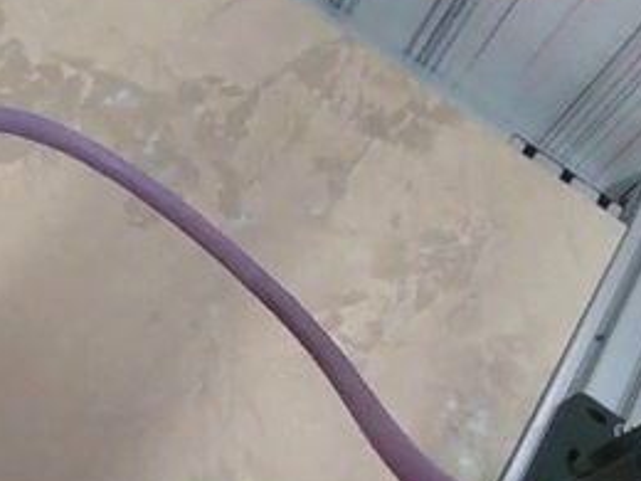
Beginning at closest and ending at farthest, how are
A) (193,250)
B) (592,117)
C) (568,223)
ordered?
(193,250), (568,223), (592,117)

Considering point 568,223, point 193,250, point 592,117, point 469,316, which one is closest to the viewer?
point 193,250

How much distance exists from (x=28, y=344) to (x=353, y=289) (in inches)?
7.38

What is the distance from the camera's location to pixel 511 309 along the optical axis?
1.924 ft

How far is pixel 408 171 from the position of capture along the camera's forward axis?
617mm

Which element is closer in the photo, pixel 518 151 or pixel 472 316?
pixel 472 316

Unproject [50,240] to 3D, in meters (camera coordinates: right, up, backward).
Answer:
(-0.143, 0.000, -0.499)

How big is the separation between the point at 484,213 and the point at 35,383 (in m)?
0.303

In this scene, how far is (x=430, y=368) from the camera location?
542 mm

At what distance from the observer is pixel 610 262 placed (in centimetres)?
63.5

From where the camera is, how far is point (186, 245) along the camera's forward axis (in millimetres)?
528

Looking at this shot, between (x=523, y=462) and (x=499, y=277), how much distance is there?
11.8 cm

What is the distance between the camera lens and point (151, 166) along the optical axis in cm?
53.9

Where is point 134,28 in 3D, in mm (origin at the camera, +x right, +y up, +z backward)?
(-116, 130, -601)

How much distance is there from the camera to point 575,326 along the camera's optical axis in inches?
23.51

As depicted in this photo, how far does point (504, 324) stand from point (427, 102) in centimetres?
16.2

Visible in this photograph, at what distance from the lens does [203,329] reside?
0.503 m

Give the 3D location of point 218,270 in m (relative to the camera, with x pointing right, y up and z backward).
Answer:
(-0.057, -0.017, -0.527)

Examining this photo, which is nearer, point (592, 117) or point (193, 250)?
point (193, 250)

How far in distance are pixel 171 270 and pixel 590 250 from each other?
0.274 metres

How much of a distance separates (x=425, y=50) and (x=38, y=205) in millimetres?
341

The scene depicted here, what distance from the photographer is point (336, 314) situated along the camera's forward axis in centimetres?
54.0
